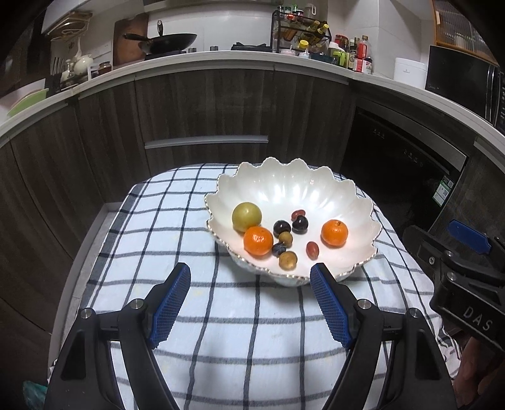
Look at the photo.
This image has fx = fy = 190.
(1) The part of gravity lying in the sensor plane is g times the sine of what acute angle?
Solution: About 51 deg.
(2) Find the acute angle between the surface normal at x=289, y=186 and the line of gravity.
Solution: About 46 deg.
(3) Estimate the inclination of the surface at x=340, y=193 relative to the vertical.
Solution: About 35 deg.
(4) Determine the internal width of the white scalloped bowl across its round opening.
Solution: About 27.0cm.
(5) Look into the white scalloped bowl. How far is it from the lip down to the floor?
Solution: About 6.1cm.
